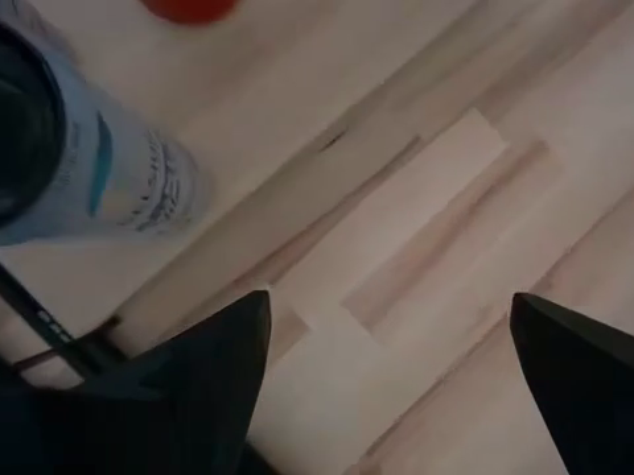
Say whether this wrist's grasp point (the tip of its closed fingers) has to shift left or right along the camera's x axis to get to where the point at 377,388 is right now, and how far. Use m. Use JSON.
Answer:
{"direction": "right", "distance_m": 0.023}

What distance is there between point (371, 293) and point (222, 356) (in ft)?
0.797

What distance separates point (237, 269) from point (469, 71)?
0.229 meters

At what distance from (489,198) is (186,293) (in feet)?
0.760

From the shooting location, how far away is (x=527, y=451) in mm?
313

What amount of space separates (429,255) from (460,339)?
0.224 feet

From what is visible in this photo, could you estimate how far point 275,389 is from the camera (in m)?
0.305

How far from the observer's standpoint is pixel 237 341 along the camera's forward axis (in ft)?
0.268

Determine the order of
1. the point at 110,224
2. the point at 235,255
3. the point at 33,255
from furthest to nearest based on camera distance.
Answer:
the point at 235,255 > the point at 33,255 > the point at 110,224

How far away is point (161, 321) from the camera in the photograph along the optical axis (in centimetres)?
30.3

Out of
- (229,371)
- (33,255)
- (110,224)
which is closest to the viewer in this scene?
(229,371)

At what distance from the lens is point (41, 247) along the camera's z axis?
0.257 meters

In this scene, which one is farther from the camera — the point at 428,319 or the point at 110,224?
the point at 428,319

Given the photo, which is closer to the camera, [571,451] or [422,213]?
[571,451]

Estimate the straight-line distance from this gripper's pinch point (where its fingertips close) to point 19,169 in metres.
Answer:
0.101

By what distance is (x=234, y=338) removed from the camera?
0.262ft

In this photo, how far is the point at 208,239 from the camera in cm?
30.5

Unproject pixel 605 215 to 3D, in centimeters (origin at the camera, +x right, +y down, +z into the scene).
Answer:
(23.3, -1.8, 32.1)

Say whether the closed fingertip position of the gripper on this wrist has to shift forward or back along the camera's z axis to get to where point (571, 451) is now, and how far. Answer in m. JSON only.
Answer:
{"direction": "back", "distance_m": 0.029}

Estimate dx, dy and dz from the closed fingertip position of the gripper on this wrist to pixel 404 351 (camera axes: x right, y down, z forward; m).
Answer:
(0.043, 0.065, 0.203)

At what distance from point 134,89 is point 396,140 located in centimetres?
17.4

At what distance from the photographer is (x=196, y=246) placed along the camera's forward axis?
30.5cm

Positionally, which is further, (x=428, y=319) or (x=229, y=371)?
(x=428, y=319)

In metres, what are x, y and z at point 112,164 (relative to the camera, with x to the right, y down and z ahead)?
(-0.062, -0.022, 0.138)

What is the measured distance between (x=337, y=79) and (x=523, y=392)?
268 millimetres

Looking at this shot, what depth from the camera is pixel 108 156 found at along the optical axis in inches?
5.27

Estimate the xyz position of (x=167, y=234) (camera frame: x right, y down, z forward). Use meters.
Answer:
(-0.081, -0.002, 0.242)
